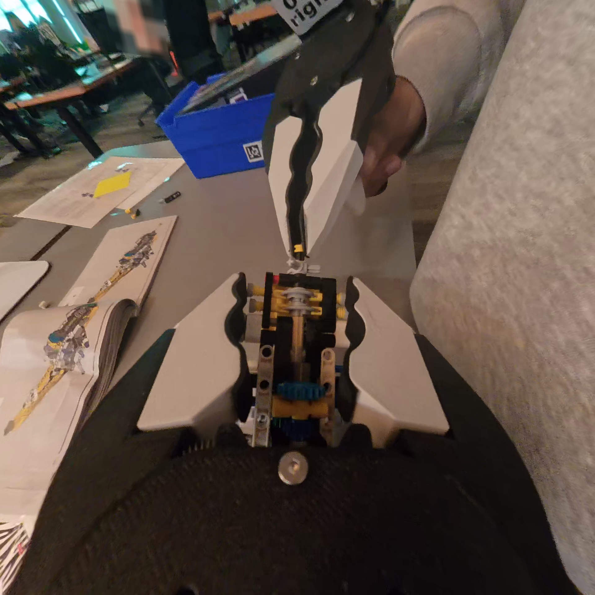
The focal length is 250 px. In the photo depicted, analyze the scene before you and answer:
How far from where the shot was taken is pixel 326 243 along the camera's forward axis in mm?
306

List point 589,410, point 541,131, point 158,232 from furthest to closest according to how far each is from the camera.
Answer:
point 158,232
point 541,131
point 589,410

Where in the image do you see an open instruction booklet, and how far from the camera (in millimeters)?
[64, 354], 253 millimeters

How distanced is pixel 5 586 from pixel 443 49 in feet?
1.608

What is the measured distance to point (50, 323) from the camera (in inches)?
10.53

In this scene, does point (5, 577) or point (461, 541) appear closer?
point (461, 541)

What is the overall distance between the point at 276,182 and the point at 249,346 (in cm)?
14.9

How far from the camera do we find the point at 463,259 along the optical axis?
169 millimetres

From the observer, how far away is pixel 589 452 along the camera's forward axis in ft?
0.284

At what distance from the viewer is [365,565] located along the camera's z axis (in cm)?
3.9

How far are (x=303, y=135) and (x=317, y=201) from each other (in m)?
0.056

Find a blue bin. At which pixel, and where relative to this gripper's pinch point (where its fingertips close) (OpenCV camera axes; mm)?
[222,141], offset (-125, -245, 262)

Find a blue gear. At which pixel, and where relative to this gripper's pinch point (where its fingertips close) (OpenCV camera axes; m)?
(299, 391), offset (0.001, 0.059, -0.035)

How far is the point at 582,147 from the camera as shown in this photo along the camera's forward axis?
109mm

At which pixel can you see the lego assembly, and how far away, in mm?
(297,325), 132 mm

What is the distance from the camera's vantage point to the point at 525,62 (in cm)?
11.3

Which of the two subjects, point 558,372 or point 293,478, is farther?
point 558,372

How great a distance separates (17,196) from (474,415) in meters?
4.120

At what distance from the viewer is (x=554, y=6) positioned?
0.287 feet

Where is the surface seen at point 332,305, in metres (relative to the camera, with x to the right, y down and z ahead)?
(0.019, 0.004, 0.138)

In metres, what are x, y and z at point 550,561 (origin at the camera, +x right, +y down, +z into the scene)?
(0.043, 0.045, 0.042)

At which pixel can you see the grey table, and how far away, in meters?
(219, 244), 0.346 meters

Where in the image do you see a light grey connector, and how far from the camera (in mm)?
(301, 265), 141 mm
